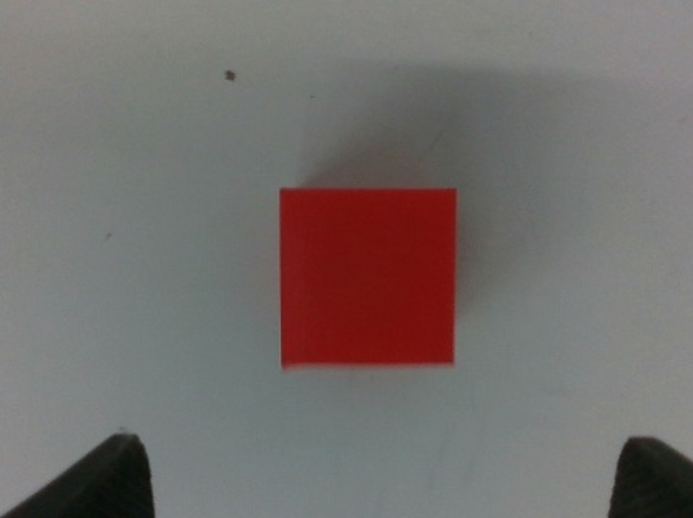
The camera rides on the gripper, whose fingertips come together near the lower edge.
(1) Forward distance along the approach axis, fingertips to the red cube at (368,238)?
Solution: 3.8 in ahead.
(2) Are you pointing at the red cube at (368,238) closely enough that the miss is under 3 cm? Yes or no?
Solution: yes
